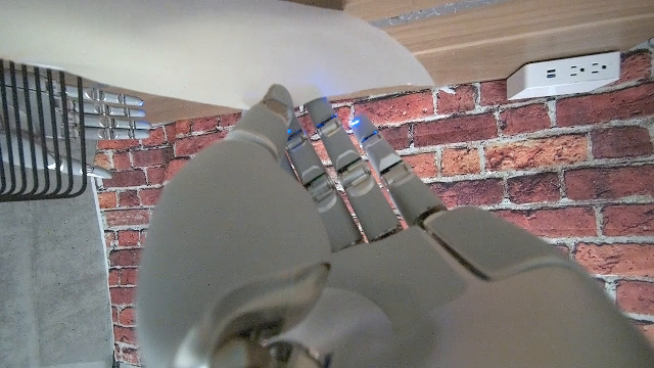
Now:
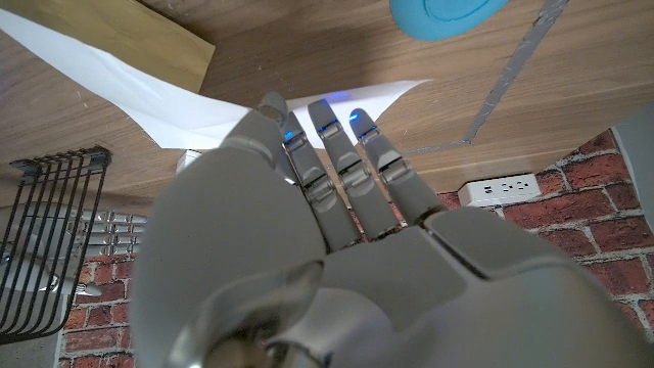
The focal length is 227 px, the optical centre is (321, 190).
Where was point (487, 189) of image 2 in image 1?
[550, 73]
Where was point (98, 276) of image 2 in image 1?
[117, 163]
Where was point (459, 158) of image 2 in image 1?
[536, 20]
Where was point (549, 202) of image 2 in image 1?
[619, 94]
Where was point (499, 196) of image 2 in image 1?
[562, 82]
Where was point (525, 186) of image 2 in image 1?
[602, 69]
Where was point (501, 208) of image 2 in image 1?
[554, 100]
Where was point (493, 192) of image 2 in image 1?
[556, 77]
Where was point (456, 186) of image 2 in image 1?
[508, 70]
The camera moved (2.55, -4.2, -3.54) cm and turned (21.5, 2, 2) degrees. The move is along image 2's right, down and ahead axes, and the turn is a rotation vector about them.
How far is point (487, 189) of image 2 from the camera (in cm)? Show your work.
Same point in image 1: (550, 73)
Lens distortion: small, but non-square pixels can throw off triangulation
Estimated depth ≈ 51.4 cm
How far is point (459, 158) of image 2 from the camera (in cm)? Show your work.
Same point in image 1: (536, 20)
Lens distortion: small, but non-square pixels can throw off triangulation
Estimated depth ≈ 41.7 cm
